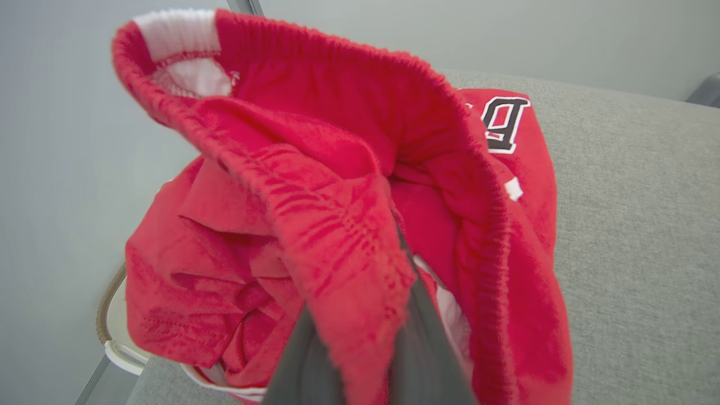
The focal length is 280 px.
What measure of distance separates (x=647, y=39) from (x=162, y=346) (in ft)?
2.515

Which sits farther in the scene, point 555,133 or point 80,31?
point 80,31

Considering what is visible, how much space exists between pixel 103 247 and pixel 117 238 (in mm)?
23

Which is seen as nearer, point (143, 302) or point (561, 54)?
point (143, 302)

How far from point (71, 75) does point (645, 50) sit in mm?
897

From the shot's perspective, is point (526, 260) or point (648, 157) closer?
point (526, 260)

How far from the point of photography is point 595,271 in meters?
0.160

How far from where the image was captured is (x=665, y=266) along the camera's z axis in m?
0.157

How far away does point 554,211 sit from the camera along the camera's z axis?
141mm

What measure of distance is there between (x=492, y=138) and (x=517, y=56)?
524 millimetres

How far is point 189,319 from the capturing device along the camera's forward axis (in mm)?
132

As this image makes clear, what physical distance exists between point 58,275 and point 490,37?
821 millimetres

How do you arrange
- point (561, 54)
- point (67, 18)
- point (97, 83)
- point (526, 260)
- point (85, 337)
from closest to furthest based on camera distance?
point (526, 260), point (67, 18), point (97, 83), point (85, 337), point (561, 54)

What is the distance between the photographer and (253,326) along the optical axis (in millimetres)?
133

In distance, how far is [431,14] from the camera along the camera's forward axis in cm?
54.4

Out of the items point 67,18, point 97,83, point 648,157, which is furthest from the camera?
point 97,83

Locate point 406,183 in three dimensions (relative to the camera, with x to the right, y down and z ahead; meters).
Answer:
(0.024, -0.005, 0.141)

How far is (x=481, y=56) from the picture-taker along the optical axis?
577 millimetres

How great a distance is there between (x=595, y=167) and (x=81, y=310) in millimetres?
658

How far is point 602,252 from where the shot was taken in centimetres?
16.6

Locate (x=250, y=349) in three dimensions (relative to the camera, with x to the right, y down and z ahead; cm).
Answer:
(-5.2, 7.4, 13.0)

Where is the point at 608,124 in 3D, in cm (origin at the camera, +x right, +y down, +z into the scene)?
(21.5, -6.0, 22.8)

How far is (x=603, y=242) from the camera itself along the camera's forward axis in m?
0.169
